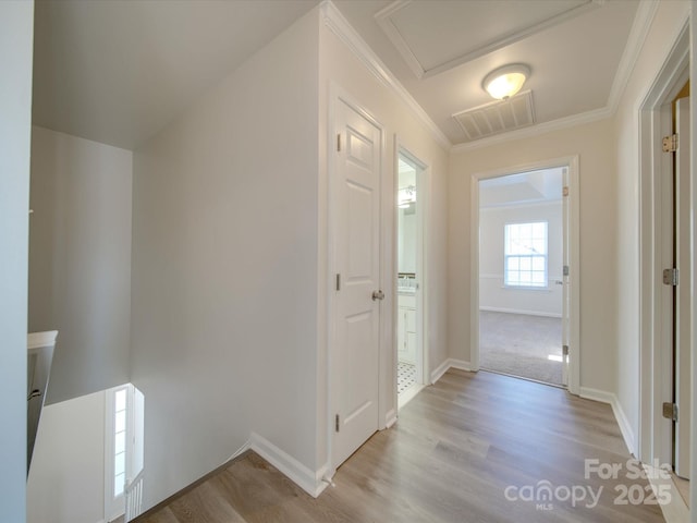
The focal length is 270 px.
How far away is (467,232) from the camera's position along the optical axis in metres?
3.06

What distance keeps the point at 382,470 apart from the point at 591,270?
8.08ft

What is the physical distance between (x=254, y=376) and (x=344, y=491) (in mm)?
843

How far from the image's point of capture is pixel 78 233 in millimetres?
2965

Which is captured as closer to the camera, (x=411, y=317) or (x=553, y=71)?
(x=553, y=71)

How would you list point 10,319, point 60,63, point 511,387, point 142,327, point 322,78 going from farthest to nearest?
point 142,327 → point 511,387 → point 60,63 → point 322,78 → point 10,319

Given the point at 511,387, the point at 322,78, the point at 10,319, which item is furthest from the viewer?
the point at 511,387

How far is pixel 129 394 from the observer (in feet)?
14.6

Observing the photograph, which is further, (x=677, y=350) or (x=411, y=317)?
(x=411, y=317)

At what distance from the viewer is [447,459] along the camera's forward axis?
1654 mm

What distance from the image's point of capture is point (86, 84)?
2096 mm

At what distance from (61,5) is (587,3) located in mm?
2831

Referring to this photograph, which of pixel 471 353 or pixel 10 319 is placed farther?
pixel 471 353

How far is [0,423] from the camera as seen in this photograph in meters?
0.86

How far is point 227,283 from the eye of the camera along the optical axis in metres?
2.03

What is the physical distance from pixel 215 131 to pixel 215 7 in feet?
2.71

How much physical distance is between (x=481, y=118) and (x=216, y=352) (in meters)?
3.13

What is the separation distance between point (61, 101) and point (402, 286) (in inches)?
155

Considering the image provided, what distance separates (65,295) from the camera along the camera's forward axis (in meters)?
2.88

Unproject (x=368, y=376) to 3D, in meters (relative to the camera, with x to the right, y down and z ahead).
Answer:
(0.14, 0.78, 1.83)

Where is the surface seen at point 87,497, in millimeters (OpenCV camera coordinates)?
(-4035, 3647, 4172)

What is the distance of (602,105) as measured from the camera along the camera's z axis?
7.64 feet

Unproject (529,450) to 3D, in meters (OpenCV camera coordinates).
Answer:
(1.17, 1.22, 1.73)
